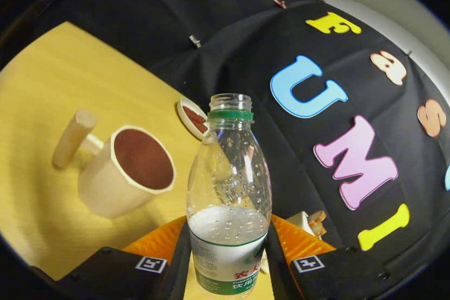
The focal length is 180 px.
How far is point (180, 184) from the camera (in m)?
0.338
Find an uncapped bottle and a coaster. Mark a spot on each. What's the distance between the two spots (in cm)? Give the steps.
Uncapped bottle: at (229, 196), depth ≈ 9.9 cm
Coaster: at (193, 118), depth ≈ 62.0 cm
Difference across the image ≈ 19.2 cm
Depth difference = 62.0 − 9.9 = 52.1 cm
Straight-line distance = √(difference across the image² + depth difference²) = √(19.2² + 52.1²) = 55.5 cm
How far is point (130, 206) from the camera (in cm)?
13.9
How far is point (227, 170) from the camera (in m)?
0.101
